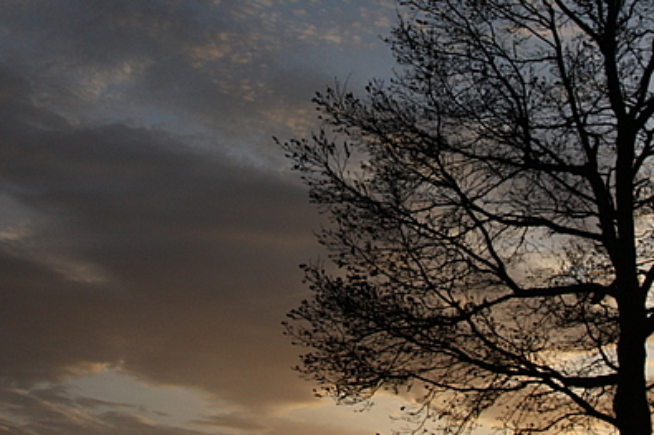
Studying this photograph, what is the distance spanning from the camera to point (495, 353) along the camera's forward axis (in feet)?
43.0

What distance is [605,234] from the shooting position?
1341cm

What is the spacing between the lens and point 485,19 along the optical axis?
14121 millimetres

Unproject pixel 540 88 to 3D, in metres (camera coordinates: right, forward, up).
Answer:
(3.44, 13.63, 2.08)

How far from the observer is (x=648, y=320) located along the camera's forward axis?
13.0m

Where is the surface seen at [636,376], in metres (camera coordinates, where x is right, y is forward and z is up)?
(4.64, 12.94, -2.36)

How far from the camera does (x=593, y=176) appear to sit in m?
13.5

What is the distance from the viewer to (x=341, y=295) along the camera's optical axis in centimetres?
1300

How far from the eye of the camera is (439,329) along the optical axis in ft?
42.7

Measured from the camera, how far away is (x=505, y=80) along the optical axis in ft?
44.6

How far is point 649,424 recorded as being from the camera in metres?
13.0

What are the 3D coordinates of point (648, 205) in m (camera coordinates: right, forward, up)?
(4.93, 13.11, 0.19)
